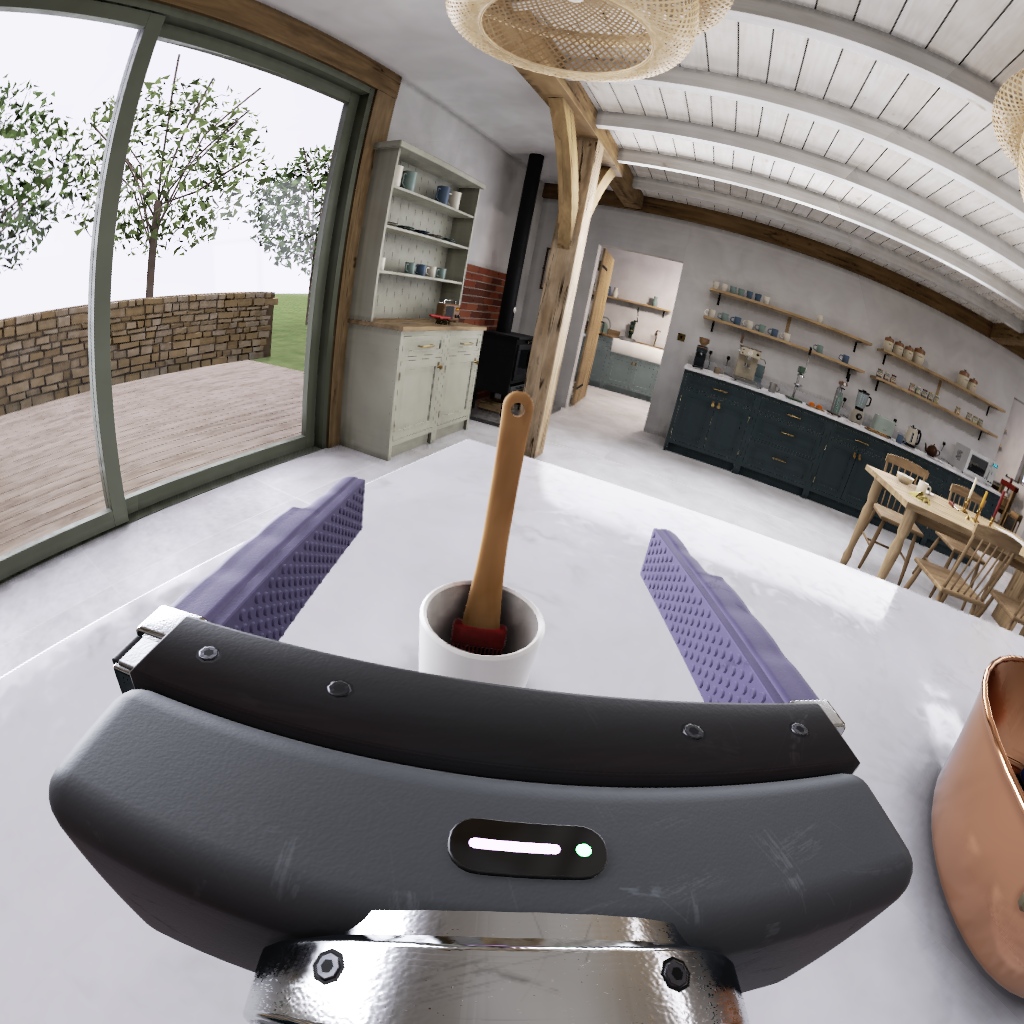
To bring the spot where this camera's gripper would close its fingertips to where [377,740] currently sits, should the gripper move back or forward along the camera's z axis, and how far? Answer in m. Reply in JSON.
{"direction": "back", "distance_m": 0.149}

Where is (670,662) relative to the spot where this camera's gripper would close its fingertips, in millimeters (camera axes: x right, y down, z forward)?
(144, 127, 187)

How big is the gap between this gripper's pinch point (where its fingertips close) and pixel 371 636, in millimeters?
212

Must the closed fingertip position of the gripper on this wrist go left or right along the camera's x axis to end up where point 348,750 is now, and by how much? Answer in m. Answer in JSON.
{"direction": "left", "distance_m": 0.021}

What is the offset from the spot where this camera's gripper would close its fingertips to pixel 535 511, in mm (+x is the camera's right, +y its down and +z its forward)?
(33, -8, 426)

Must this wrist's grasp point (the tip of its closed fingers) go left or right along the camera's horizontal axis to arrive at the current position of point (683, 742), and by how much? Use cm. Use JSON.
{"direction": "right", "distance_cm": 3.0}

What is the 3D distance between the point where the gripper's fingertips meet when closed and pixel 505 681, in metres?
0.103

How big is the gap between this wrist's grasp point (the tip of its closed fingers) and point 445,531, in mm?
342

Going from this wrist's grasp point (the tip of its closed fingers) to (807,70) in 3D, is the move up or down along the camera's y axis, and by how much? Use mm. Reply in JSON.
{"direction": "up", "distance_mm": 2067}

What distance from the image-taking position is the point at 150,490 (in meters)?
2.017

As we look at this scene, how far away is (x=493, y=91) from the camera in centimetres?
239.5

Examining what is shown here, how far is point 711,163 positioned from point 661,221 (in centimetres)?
167.1

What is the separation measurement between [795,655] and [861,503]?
4.984 m

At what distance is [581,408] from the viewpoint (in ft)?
19.416

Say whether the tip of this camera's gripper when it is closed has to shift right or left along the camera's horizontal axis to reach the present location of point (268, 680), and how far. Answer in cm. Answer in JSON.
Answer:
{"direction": "left", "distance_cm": 3.6}

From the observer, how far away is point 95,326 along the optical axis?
4.550 ft

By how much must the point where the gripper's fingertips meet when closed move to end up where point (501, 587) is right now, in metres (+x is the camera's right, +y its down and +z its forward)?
(-0.005, 0.040, 0.090)

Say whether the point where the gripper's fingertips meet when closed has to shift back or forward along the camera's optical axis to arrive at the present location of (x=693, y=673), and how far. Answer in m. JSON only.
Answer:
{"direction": "back", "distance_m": 0.065}

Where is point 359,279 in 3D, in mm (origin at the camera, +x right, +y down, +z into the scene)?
(-1007, -1535, 2777)

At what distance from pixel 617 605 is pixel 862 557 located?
359.3 cm
